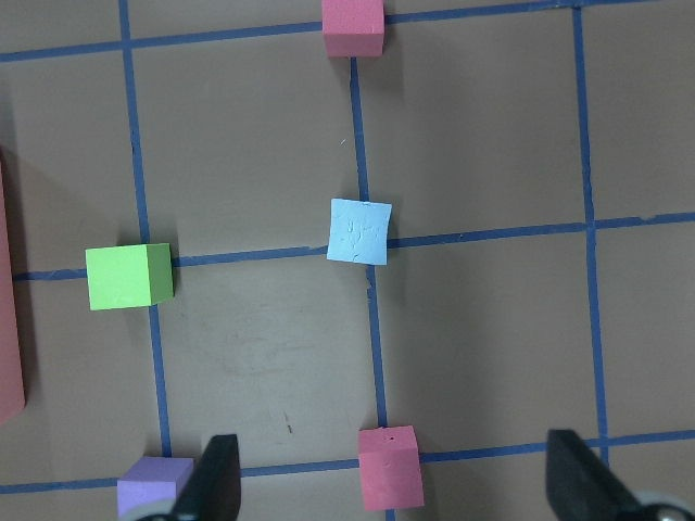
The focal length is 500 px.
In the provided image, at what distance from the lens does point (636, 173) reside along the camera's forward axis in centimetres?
53.5

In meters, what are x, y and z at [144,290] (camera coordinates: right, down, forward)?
(-0.200, 0.027, 0.491)

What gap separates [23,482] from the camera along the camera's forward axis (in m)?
0.556

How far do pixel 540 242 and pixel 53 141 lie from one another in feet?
1.750

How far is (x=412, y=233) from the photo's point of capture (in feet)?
1.775

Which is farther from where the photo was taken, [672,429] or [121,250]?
[672,429]

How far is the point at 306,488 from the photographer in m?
0.553

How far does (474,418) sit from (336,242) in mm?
249

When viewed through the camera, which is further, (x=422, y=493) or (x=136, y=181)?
(x=136, y=181)

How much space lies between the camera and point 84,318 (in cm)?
54.8

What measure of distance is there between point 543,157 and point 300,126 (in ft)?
0.857

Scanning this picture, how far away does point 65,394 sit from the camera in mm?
551

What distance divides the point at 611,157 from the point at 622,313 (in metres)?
0.167

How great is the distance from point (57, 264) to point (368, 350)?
351 millimetres

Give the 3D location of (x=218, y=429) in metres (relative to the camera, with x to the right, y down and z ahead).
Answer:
(-0.144, 0.182, 0.551)

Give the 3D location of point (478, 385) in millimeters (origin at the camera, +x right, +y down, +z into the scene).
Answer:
(139, 134, 546)

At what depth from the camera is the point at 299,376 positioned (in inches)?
21.57

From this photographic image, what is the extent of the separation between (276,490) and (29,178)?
1.417 ft

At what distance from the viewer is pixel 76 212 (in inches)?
21.39

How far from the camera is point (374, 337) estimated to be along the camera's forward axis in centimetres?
54.6
